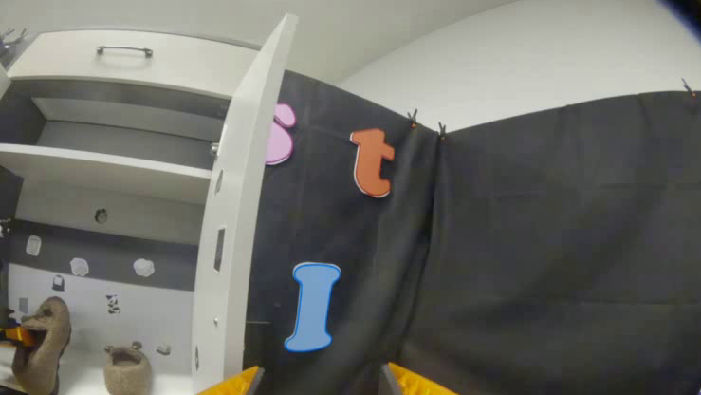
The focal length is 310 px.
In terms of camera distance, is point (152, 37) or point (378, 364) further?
point (378, 364)

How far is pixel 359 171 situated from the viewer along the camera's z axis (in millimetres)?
1086

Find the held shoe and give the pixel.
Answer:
[44,358]

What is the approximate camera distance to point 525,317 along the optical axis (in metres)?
0.789

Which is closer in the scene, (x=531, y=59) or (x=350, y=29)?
(x=531, y=59)

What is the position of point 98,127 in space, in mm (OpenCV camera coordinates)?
(-628, -240, 564)

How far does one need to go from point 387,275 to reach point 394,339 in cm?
30.4

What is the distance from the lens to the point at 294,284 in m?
0.863

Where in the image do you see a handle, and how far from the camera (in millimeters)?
(127, 50), 409 millimeters

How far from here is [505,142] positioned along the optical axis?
1095 mm

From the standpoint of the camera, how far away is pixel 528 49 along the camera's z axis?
1374 millimetres

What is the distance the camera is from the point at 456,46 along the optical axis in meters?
1.870

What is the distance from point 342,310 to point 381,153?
2.217ft

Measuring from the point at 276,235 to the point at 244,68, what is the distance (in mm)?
535

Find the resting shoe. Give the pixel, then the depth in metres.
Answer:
[127, 372], 0.311 metres

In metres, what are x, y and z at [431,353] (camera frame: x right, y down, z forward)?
(0.325, 0.653, 0.980)

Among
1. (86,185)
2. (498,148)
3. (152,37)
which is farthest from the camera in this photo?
(498,148)

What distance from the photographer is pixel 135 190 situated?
21.92 inches

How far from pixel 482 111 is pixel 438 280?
3.554 ft

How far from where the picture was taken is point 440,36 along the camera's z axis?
2.048m
